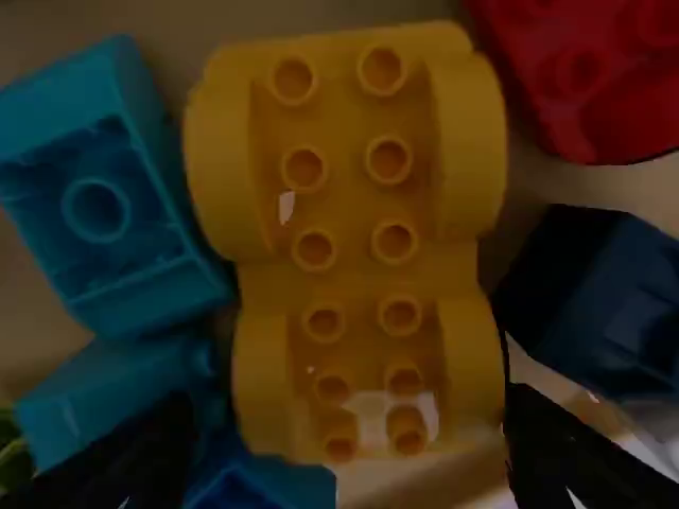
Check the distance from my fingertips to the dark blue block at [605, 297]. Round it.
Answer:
0.06 meters.
